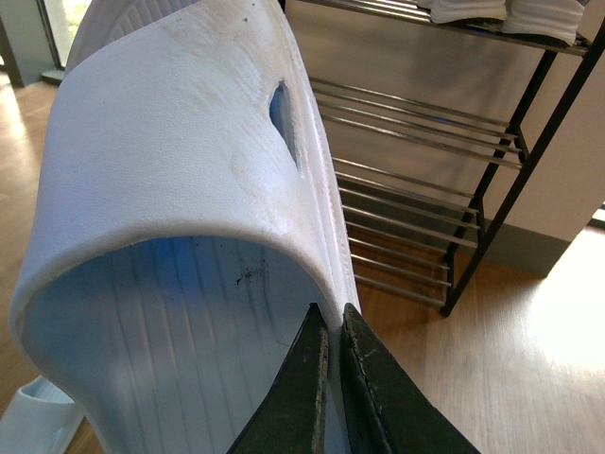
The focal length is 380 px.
[request] Is the held slipper at (x=180, y=170) nearer to the camera than the spot at (x=498, y=438), or the other way round?
[reply] The held slipper at (x=180, y=170)
[request] Which is at a greater distance from the camera, the spot at (x=441, y=293) or the spot at (x=408, y=427)?
[reply] The spot at (x=441, y=293)
[request] distance from camera to the spot at (x=94, y=156), in mm?
[reply] Approximately 78 millimetres
[request] I need to know which of the spot at (x=486, y=240) and the spot at (x=278, y=405) is farther from the camera.
[reply] The spot at (x=486, y=240)
[request] is the camera less than 36 millimetres away from the spot at (x=265, y=412)
[reply] Nope
